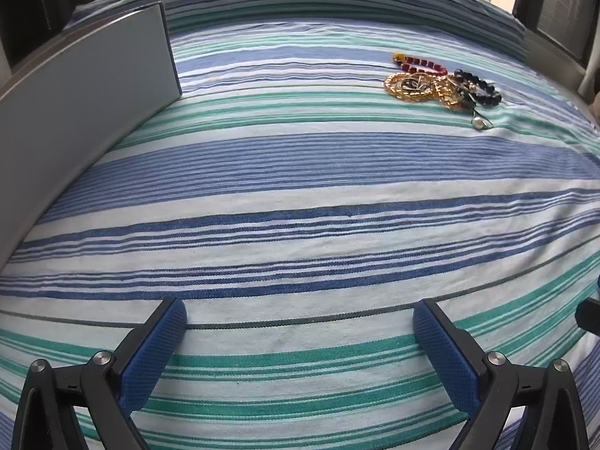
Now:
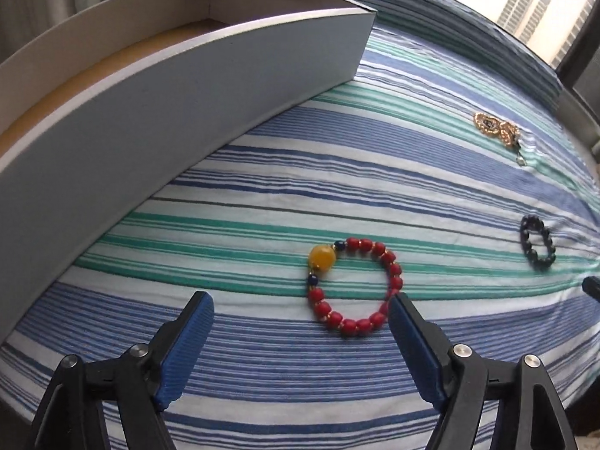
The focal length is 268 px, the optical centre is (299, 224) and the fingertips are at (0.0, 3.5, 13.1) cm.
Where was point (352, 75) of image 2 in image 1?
[176, 94]
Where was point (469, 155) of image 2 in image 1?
[359, 142]
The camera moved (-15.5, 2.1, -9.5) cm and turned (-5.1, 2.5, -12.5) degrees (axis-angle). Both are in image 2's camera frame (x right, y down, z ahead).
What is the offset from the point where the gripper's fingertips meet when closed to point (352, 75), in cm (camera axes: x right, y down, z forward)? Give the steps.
Match in image 1: (176, 94)
Lens distortion: too large to triangulate
Estimated depth ≈ 28.1 cm
Right of the camera ≈ 6.4 cm
Down from the camera ≈ -17.8 cm
From the fingertips = (right, down, depth) − fingertips = (6.4, -17.8, 28.1) − (0.0, 3.5, 13.1) = (6.4, -21.3, 15.0) cm
Would closing now pinch that exact spot? no
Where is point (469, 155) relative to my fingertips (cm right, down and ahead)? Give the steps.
Match in image 1: (359, 142)
Lens distortion: too large to triangulate
Estimated depth ≈ 26.6 cm
Right of the camera ≈ 20.2 cm
Down from the camera ≈ -8.3 cm
From the fingertips = (right, down, depth) − fingertips = (20.2, -8.3, 26.6) − (0.0, 3.5, 13.1) = (20.2, -11.8, 13.5) cm
Would closing now pinch that exact spot? no
